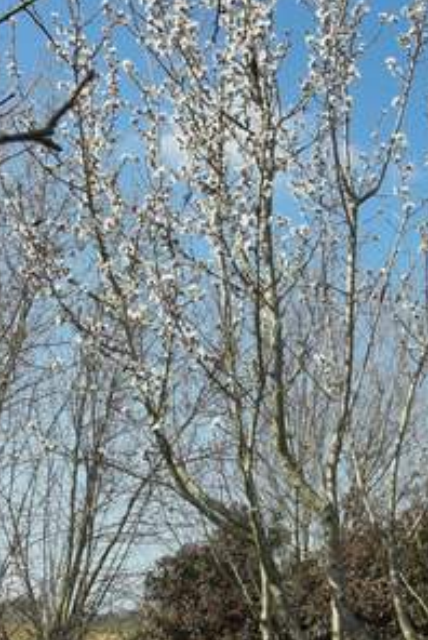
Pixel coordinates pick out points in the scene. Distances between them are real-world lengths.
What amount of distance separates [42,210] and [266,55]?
6.84m

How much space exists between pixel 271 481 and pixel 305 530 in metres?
5.22

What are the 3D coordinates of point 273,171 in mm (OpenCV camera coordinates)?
(242, -591, 4598)

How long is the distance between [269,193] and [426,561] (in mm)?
8046

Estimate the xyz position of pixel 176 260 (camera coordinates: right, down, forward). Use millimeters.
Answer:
(-159, -249, 4850)

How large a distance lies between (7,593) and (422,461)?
9.29 m

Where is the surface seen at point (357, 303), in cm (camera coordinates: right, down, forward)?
(64, -7, 501)

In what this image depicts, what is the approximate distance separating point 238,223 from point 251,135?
1.18 ft

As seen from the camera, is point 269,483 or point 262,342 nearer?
point 262,342

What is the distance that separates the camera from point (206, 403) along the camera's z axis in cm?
639

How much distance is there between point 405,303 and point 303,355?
2.04ft

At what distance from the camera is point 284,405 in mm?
4304

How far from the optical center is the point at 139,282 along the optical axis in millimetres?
4987

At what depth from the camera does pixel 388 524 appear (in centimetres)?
460

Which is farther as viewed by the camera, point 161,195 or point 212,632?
point 212,632

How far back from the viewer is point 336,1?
16.0ft

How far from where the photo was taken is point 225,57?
15.6 feet

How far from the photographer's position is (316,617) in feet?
42.6

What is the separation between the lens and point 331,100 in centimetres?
480

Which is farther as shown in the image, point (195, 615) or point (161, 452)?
point (195, 615)

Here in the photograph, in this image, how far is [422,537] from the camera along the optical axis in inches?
496
